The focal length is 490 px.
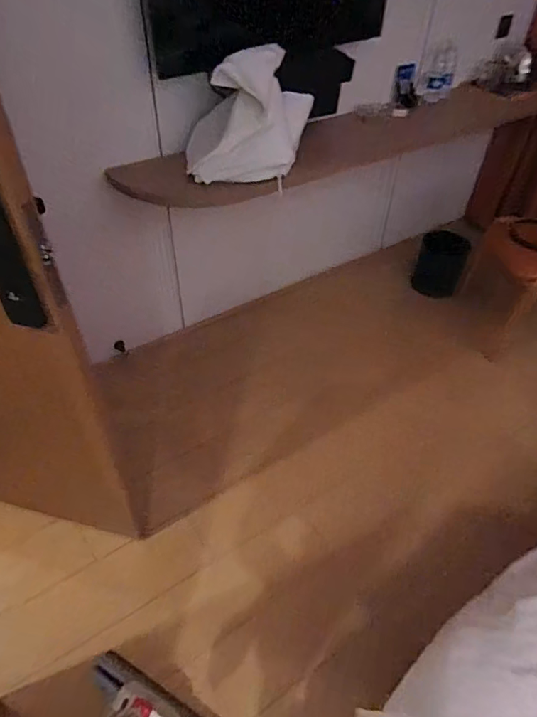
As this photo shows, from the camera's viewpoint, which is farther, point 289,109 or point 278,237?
point 278,237

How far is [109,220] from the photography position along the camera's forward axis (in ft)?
5.663

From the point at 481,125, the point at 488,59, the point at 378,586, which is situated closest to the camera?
the point at 378,586

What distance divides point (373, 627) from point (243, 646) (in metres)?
0.353

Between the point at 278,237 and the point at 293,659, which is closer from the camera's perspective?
the point at 293,659

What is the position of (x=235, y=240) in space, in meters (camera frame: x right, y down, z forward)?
(-0.165, -0.588, 2.435)

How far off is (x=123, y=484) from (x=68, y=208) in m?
0.944

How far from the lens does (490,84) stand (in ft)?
6.858

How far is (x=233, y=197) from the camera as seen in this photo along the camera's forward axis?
157.9 cm

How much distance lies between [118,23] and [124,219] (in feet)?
1.994

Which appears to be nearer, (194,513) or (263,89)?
(263,89)

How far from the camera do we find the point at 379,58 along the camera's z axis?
6.295 ft

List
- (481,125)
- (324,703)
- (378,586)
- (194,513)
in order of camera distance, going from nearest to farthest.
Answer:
1. (324,703)
2. (378,586)
3. (194,513)
4. (481,125)

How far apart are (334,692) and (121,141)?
1688 millimetres

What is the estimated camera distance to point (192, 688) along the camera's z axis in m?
1.245

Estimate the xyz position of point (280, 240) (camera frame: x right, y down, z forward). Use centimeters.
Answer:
(6.5, -61.8, 255.8)

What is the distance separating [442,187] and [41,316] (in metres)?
2.193

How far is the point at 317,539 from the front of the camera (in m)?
1.515

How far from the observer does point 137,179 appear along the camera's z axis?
1.653 metres

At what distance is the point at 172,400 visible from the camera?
1.845 meters

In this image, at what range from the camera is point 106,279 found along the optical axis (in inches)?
72.59

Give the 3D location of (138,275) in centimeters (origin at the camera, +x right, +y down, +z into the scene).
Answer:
(-50.8, -32.4, 190.7)

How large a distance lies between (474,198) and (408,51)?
3.122 ft
